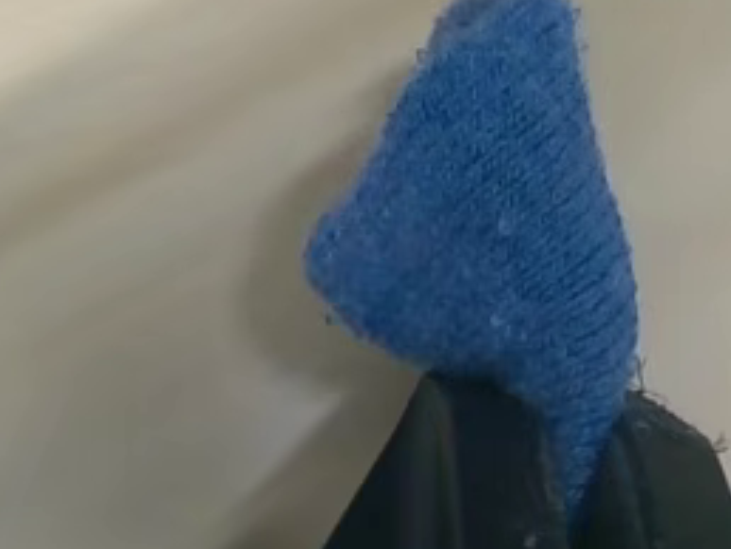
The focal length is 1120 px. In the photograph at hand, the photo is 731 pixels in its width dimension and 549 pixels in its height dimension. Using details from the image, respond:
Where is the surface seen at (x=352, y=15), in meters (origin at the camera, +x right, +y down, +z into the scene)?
(-0.002, -0.029, 0.130)

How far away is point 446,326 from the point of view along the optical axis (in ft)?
0.276

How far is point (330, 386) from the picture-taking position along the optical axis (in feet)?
0.355

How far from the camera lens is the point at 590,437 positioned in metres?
0.078

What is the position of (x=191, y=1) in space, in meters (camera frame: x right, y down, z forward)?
(-0.019, -0.030, 0.127)

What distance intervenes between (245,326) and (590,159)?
3.9 centimetres

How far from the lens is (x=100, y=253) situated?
0.113 m

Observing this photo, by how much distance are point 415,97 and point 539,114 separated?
1.1 centimetres

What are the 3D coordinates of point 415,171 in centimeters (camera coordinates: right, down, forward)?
(0.4, -0.8, 8.9)

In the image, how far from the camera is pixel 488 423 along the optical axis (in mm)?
76

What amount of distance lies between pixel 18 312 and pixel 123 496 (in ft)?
0.070

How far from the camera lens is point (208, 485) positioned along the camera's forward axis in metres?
0.103

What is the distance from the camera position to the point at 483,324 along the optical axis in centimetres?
8.2

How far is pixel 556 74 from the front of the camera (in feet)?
0.293

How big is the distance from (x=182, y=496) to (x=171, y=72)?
0.047m

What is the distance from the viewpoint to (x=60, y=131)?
4.64 inches

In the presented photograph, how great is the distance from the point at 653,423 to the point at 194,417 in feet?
0.148

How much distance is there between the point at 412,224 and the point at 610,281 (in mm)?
16
